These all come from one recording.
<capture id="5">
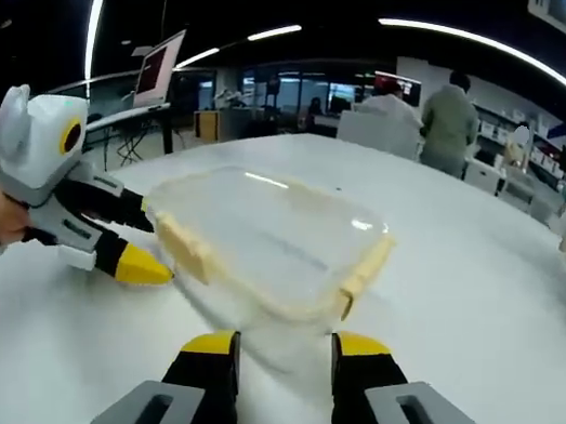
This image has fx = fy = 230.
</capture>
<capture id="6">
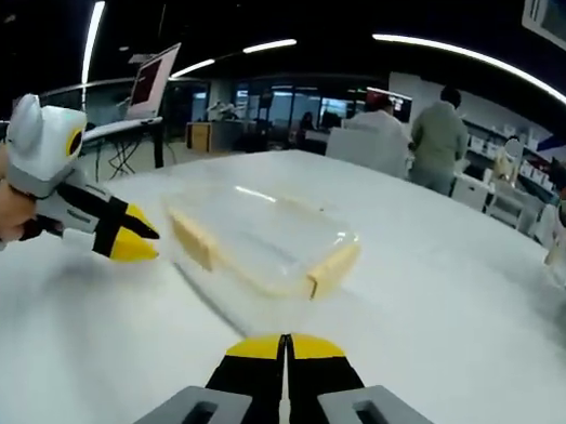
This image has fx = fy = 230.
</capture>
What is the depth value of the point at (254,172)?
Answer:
roughly 629 millimeters
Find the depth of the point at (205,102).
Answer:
roughly 5301 millimeters
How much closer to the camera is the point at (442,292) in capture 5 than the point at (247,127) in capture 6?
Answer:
5175 millimeters
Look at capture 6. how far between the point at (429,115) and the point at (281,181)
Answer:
roughly 2113 millimeters
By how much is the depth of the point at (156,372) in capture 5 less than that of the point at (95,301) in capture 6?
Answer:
55 millimeters
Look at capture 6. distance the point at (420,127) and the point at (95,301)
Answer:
roughly 2555 millimeters
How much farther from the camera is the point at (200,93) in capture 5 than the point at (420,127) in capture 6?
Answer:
3189 millimeters
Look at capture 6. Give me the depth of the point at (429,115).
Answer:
roughly 1805 millimeters
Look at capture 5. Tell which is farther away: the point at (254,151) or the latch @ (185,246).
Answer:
the point at (254,151)
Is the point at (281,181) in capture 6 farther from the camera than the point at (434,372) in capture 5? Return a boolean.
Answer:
true
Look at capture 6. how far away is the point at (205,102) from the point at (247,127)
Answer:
roughly 1412 millimeters
